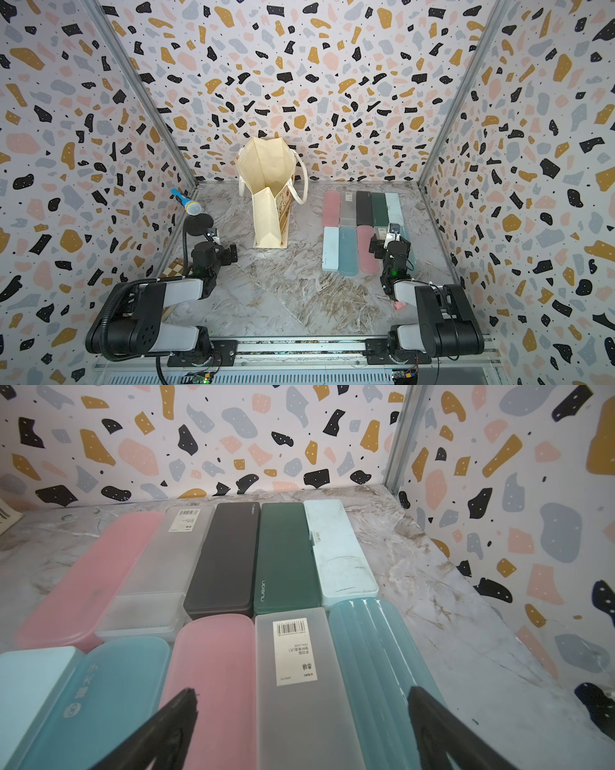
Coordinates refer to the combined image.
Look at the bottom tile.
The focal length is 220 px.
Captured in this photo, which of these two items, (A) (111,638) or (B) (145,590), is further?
(B) (145,590)

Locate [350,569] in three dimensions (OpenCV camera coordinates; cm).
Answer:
(5.5, -0.7, 25.2)

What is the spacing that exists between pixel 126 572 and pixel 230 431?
0.950 feet

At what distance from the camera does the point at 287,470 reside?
455mm

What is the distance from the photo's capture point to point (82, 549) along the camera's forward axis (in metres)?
0.309

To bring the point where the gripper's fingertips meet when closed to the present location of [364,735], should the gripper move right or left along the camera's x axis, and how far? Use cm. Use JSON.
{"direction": "right", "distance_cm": 4.4}

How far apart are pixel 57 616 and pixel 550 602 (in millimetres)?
540

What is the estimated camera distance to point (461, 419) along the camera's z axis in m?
0.334

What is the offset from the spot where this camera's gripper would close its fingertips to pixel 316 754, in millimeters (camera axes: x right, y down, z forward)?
(9, 64, 53)

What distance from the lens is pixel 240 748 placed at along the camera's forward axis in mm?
153

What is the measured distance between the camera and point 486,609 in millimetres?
254

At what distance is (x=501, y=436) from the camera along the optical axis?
0.288 meters

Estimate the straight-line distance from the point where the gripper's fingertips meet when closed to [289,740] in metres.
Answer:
0.081

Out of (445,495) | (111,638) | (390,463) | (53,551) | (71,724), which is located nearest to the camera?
(71,724)

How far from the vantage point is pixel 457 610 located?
25.1 centimetres

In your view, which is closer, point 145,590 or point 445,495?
point 145,590

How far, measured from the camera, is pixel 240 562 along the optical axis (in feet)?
0.842

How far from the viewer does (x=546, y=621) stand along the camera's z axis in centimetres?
25.5

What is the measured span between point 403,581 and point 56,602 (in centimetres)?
39.4

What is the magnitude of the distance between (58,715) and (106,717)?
0.115 feet

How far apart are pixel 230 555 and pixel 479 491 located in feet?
1.216

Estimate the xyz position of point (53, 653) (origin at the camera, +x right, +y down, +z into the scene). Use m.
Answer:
(-0.214, 0.061, 0.184)

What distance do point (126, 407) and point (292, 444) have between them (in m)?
0.274

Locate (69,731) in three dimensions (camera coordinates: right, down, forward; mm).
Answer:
(-166, 102, 153)

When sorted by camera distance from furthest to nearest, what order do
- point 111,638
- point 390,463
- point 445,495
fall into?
point 390,463, point 445,495, point 111,638

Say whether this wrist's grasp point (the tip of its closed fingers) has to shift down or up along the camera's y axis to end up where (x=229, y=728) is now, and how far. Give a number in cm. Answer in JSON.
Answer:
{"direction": "down", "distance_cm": 5.5}
